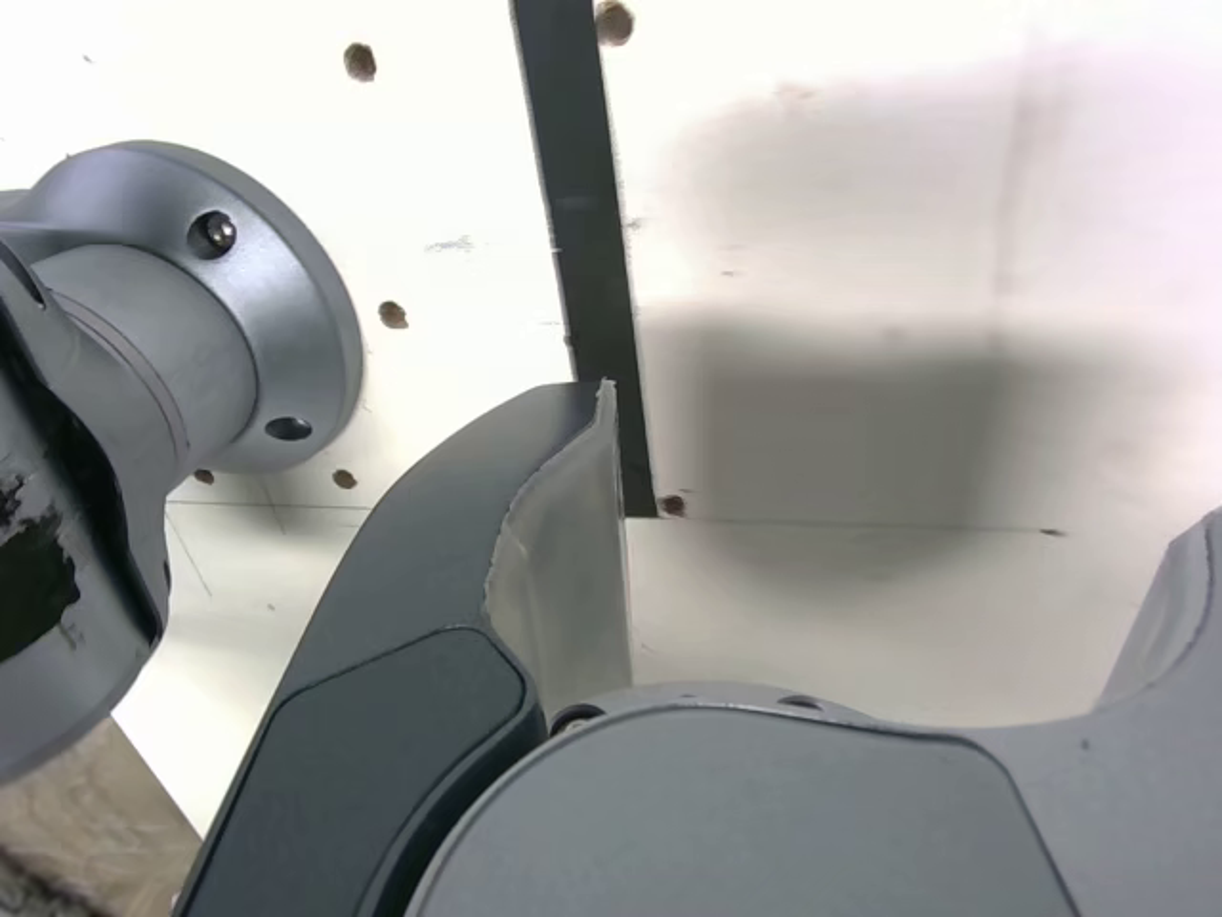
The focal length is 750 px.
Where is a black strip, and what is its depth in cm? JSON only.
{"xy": [558, 42], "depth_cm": 17.1}
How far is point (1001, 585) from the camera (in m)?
0.230
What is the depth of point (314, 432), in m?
0.232
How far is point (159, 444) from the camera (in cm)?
18.1
